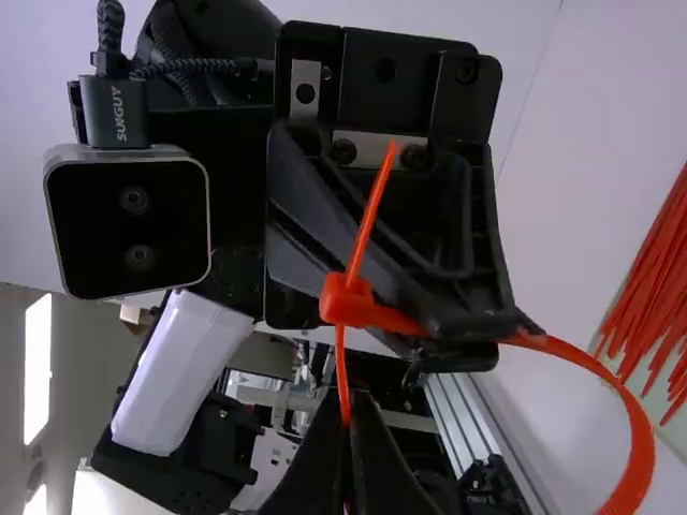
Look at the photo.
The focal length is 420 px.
What's the distance from my viewpoint to point 555,168?
0.646 m

How far is point 3,158 from me, looking through this camera?
0.744 m

Estimate depth: point 108,380.
3.460 m

Please tell me the depth of point 204,180 as seen from the camera.
0.127 m

How do point 236,473 and point 581,376 compare, which is closer to the camera?
point 236,473

I need to know: is point 330,358 over 3 m from the camera? True or false?
false

